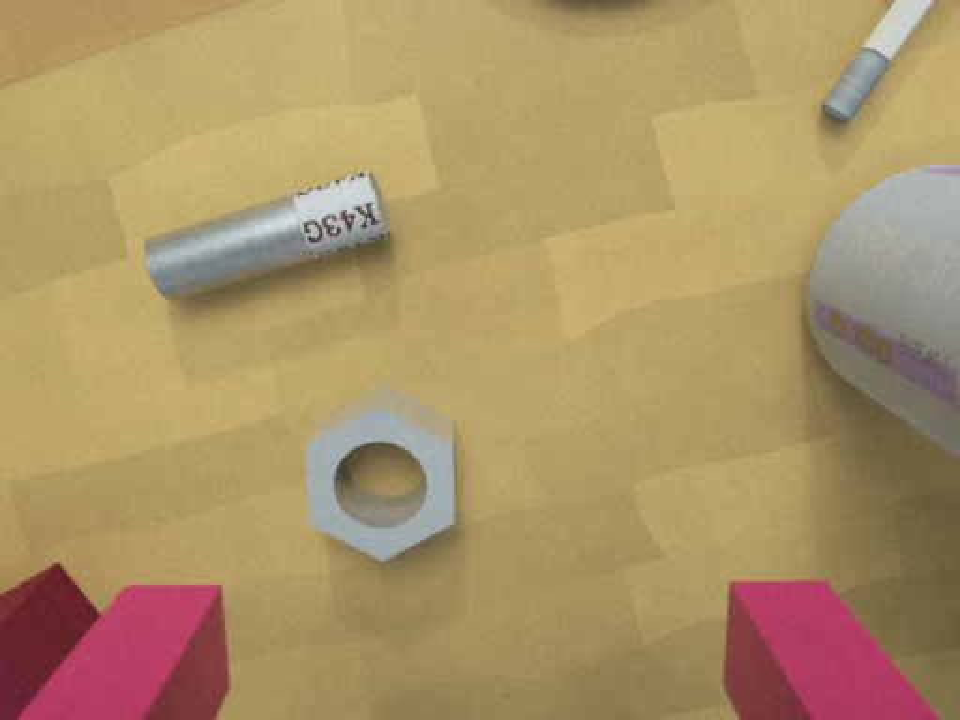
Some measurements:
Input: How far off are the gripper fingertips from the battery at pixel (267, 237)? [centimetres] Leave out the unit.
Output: 9.5
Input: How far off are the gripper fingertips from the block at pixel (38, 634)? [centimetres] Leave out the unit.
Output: 12.6
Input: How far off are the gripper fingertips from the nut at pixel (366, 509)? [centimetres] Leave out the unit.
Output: 8.3
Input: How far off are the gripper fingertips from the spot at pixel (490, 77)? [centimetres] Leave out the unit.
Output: 11.6
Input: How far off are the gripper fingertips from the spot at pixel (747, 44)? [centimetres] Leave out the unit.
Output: 13.4
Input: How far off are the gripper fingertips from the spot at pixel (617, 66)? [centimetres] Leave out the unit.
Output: 12.1
